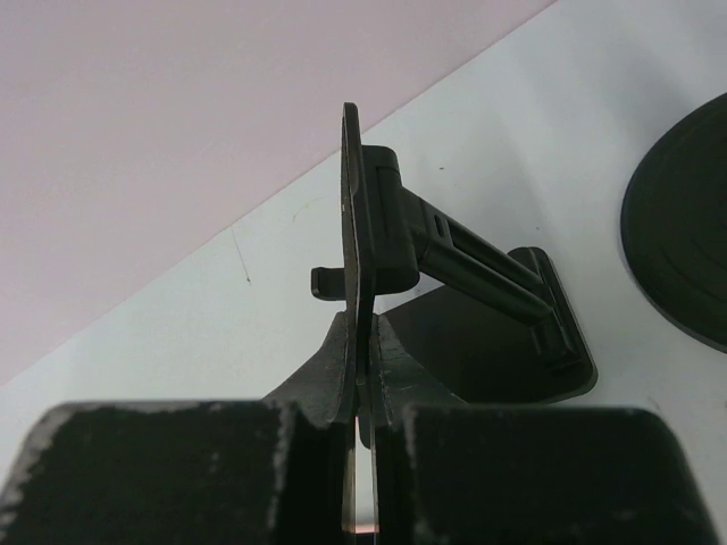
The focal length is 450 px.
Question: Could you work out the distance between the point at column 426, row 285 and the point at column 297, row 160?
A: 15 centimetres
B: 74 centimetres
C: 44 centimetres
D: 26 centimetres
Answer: A: 15 centimetres

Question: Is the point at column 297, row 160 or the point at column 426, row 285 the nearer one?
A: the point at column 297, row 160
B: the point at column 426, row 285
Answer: B: the point at column 426, row 285

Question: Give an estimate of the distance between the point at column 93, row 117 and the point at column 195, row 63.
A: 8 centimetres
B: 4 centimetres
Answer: A: 8 centimetres

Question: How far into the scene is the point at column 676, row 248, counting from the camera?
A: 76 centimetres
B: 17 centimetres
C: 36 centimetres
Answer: B: 17 centimetres

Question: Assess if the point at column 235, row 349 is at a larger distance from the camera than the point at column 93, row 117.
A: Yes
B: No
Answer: A: Yes

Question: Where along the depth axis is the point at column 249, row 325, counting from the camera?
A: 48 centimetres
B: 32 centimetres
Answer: B: 32 centimetres

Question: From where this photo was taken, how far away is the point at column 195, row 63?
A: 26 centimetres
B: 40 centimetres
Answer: A: 26 centimetres

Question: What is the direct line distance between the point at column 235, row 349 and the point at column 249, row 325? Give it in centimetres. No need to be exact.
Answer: 2 centimetres

